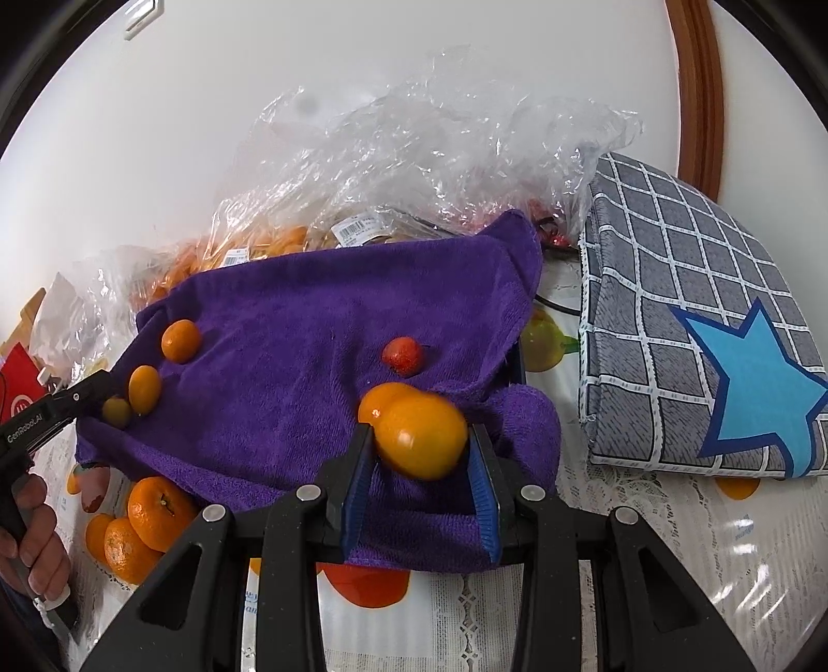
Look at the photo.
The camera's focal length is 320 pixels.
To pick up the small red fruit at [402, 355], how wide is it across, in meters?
0.022 meters.

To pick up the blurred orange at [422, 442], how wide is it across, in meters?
0.031 meters.

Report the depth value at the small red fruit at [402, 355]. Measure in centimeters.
17.3 centimeters.

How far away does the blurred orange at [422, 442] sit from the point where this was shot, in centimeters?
10.0 centimeters.

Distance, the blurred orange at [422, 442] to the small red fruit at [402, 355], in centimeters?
7.9 centimeters.

